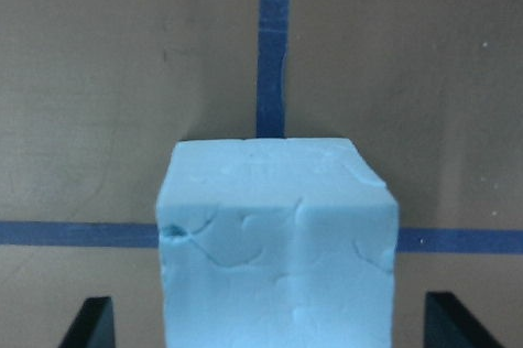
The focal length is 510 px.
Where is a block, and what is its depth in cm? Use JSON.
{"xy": [278, 228], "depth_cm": 12.7}
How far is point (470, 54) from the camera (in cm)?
17.4
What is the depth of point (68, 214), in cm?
19.1
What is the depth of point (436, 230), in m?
0.19
